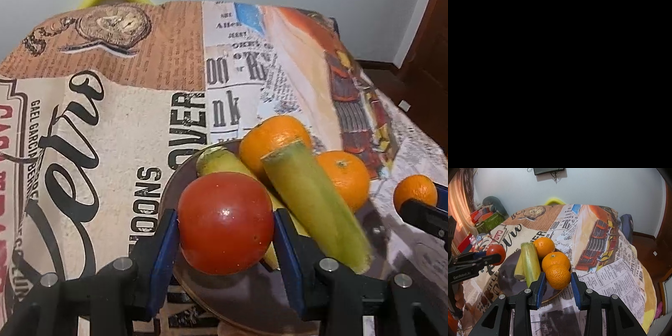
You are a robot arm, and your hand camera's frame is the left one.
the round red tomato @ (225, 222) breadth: 4.2 cm
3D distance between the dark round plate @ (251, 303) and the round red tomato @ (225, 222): 8.7 cm
